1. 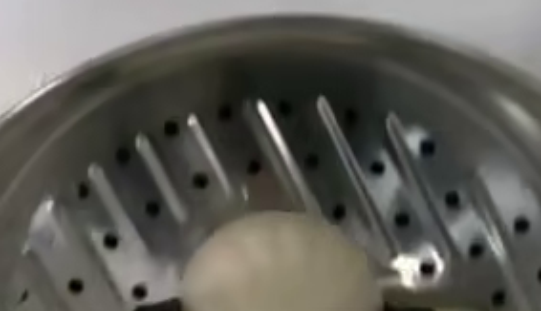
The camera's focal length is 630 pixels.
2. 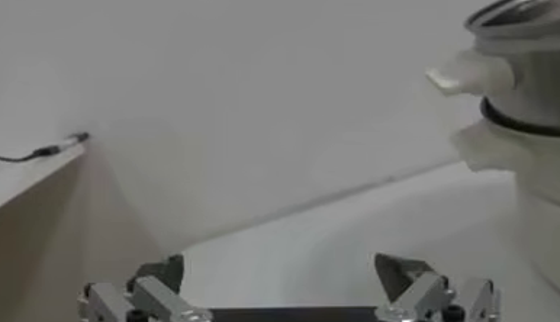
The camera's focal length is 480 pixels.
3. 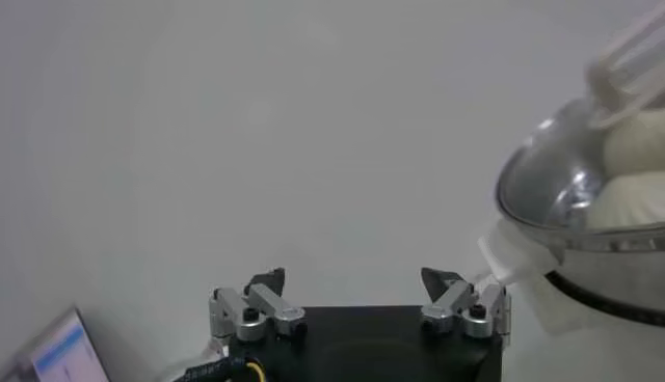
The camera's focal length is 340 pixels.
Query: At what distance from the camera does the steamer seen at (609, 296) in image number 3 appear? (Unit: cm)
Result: 22.7 centimetres
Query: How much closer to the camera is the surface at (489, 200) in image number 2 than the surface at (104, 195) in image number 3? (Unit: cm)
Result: 11.6 centimetres
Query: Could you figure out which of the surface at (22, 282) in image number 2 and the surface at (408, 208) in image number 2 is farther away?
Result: the surface at (22, 282) in image number 2
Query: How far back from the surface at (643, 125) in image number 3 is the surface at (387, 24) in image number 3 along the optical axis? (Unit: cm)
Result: 25.2 centimetres
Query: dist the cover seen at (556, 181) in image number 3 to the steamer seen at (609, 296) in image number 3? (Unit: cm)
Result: 16.4 centimetres
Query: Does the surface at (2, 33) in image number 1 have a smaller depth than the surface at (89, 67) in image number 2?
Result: yep
